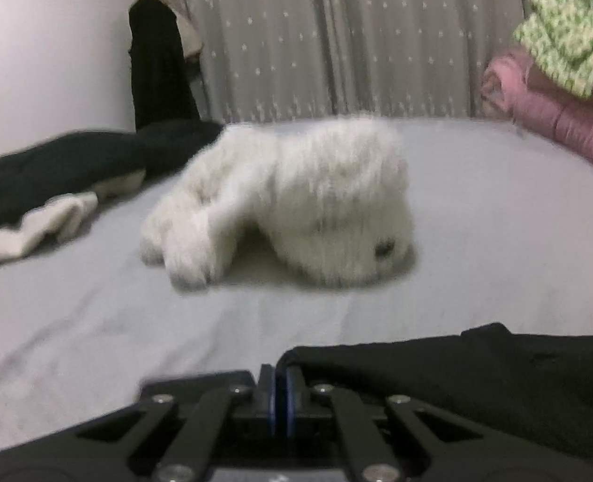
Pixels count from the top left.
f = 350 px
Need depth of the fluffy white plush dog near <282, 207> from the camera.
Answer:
about 24.4 cm
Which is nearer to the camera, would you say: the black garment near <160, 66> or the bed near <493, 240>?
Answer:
the bed
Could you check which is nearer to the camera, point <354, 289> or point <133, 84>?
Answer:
point <354, 289>
